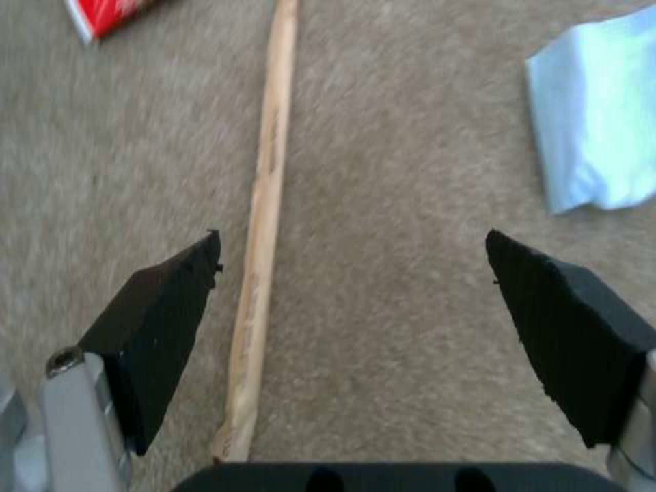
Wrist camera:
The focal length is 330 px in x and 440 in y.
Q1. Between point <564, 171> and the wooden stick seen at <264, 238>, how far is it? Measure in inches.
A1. 7.5

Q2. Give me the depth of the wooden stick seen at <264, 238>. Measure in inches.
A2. 7.5

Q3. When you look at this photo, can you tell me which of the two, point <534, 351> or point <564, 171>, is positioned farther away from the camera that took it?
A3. point <564, 171>

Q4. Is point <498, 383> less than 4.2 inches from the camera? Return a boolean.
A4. false

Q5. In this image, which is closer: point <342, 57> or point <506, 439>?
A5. point <506, 439>

